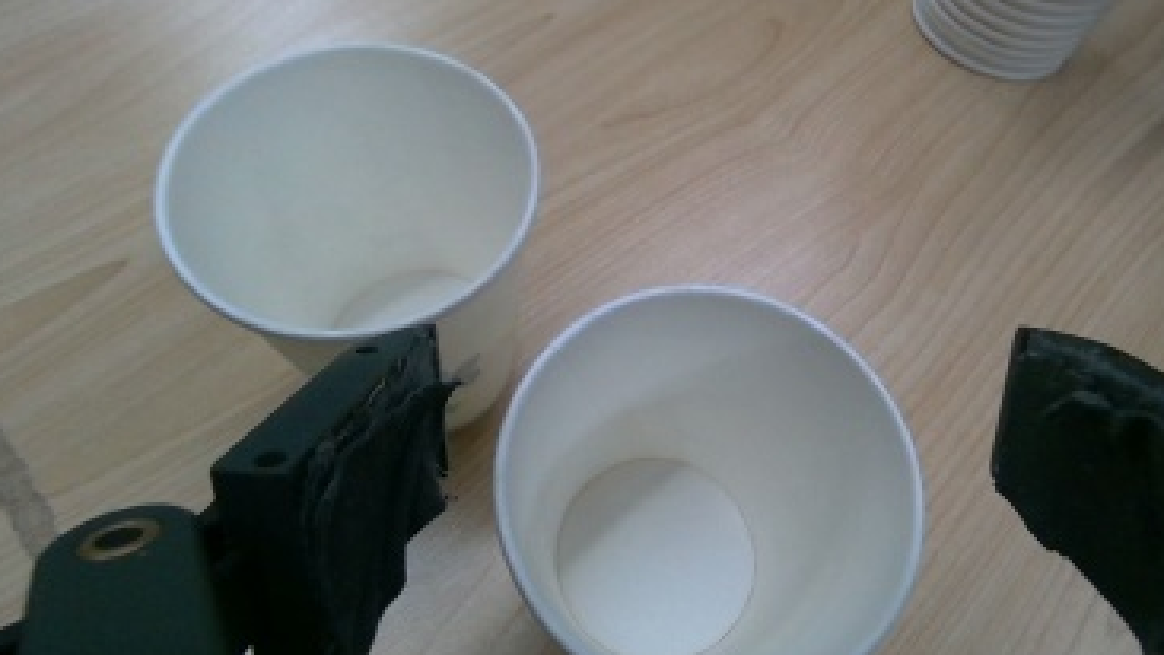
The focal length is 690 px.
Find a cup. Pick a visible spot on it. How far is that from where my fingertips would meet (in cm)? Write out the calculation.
Where the fingertips would meet: at (713, 392), depth ≈ 11.2 cm
Cup: at (351, 176), depth ≈ 17.1 cm
Ahead = object depth - fingertip depth = 17.1 - 11.2 = 5.9 cm
Right of the fingertips ≈ -8.4 cm
Down from the fingertips ≈ -5.0 cm
Total distance = √(ahead² + right² + down²) = √(5.9² + (-8.4)² + (-5.0)²) = 11.4 cm
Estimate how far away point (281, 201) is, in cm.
16.1
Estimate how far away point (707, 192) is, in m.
0.244
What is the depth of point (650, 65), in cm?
27.1
